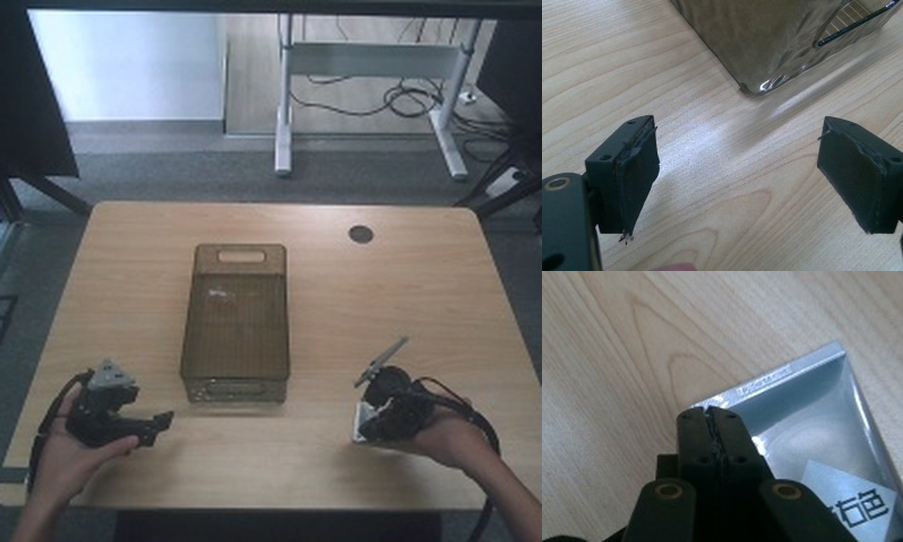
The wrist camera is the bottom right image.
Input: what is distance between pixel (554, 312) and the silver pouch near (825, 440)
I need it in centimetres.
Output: 12.3 cm
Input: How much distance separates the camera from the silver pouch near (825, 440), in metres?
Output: 0.137 m
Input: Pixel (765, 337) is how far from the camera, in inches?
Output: 5.4 in
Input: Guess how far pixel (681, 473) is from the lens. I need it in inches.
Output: 3.0 in
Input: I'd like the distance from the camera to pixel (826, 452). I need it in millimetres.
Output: 136 mm
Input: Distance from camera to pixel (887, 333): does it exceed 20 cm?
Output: no
